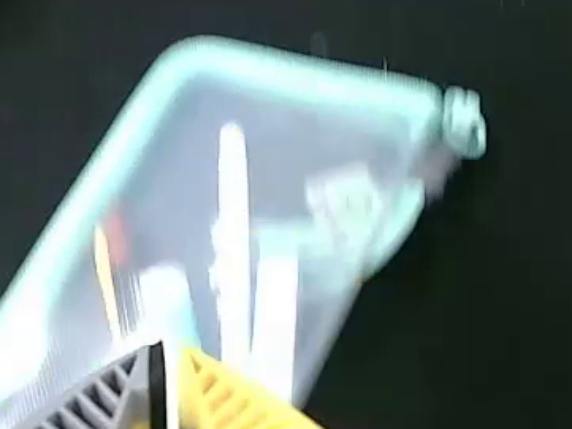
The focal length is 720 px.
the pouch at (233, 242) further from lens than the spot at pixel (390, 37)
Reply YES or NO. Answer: NO
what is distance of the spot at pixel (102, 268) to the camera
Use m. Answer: 0.296 meters
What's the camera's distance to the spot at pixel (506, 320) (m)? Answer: 0.291 meters
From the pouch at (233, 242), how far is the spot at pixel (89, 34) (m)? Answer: 0.134 meters
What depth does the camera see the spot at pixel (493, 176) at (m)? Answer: 0.316 meters
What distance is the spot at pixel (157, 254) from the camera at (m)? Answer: 0.298 meters
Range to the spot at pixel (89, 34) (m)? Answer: 0.349 meters
